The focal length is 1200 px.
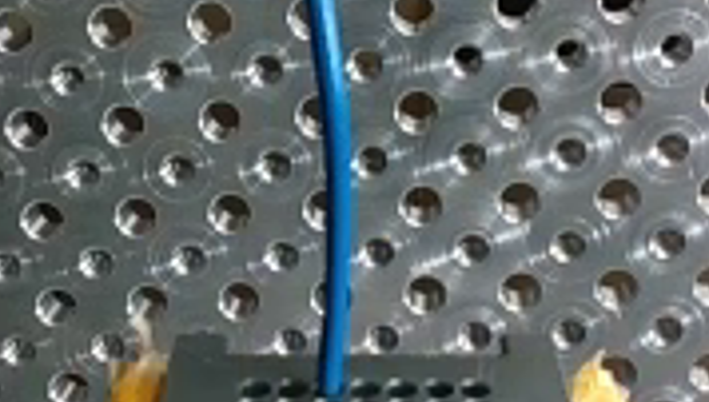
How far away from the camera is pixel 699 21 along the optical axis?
0.760 feet

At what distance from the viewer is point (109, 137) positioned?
24.6 cm

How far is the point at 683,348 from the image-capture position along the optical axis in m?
0.25

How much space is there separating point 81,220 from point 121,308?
21 mm

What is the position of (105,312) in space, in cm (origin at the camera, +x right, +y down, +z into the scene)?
(-5.4, 2.4, 25.9)

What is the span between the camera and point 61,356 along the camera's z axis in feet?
0.86

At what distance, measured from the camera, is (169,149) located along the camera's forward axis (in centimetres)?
24.6

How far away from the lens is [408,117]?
0.25 m

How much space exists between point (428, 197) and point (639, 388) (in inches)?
2.44

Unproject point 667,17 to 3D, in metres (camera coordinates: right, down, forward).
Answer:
(0.060, -0.035, 0.232)

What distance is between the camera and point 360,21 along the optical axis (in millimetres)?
235

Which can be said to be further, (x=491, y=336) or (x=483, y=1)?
(x=491, y=336)

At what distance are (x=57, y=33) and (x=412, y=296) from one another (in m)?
0.09

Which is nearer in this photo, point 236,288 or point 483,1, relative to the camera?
point 483,1

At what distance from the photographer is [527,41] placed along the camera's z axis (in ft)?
0.77

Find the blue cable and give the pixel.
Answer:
(332,125)

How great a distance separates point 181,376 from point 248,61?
4.75 inches
